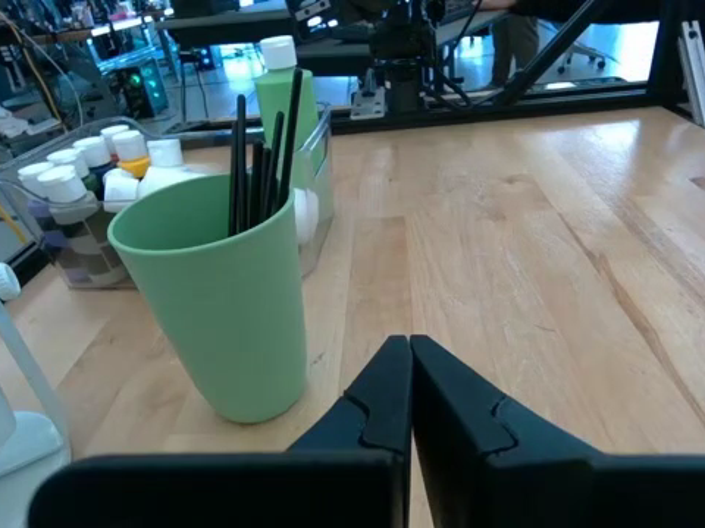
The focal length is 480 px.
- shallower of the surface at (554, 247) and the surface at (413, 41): the surface at (554, 247)
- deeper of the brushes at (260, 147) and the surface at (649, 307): the surface at (649, 307)
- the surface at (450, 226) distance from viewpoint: 17.4in
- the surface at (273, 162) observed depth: 9.5in
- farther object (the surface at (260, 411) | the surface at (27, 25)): the surface at (27, 25)
